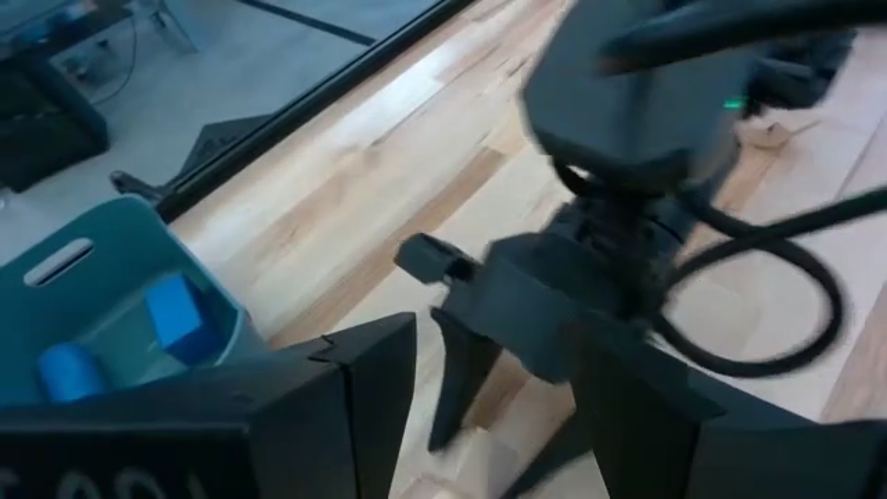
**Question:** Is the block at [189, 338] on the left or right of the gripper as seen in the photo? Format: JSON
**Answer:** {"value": "left"}

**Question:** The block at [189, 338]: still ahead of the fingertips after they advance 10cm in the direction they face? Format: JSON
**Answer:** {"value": true}

